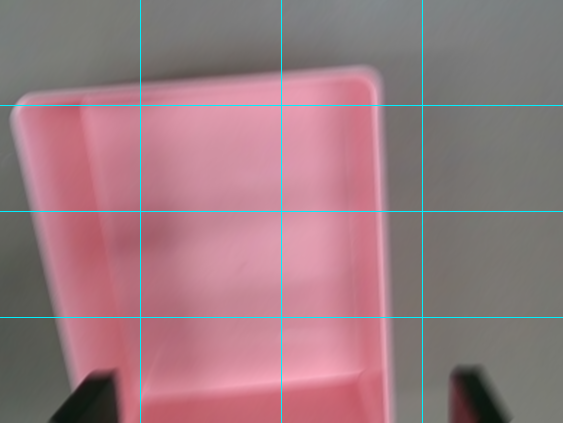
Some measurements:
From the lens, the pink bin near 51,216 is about 41.7cm away.
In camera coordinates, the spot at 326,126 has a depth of 47.6cm.
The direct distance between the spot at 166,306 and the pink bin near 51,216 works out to 15.6cm.
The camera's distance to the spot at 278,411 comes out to 53.6cm.
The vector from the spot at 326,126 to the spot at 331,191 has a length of 5.9cm.
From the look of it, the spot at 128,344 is 54.9cm from the camera.
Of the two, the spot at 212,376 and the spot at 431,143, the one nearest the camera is the spot at 431,143.
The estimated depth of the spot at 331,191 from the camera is 49.6cm.
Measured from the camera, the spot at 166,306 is 53.5cm away.
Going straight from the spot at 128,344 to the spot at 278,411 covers 15.4cm.
